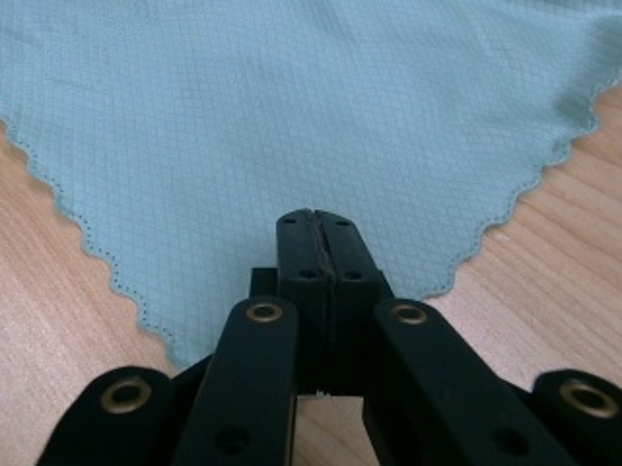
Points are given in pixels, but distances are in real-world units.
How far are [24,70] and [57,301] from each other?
0.262 feet

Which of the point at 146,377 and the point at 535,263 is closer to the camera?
the point at 146,377

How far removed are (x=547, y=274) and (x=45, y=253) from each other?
0.137 m

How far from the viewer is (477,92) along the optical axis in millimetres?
145

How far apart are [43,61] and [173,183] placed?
0.065 meters

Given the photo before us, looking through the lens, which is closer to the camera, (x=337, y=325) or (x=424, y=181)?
(x=337, y=325)

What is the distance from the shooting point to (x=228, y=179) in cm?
12.2

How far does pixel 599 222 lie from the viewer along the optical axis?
0.131 meters

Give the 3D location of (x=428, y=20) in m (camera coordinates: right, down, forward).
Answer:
(0.042, -0.077, 0.156)

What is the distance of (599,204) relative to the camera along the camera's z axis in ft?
0.436

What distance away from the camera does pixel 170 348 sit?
0.102 m

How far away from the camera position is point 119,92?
0.129m

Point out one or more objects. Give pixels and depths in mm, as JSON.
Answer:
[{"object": "cloth", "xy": [284, 117], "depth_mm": 132}]

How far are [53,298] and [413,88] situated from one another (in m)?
0.125

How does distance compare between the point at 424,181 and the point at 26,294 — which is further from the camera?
the point at 424,181

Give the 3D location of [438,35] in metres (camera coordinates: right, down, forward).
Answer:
(0.045, -0.070, 0.154)

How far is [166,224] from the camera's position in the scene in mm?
114

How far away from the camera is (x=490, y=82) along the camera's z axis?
0.484ft
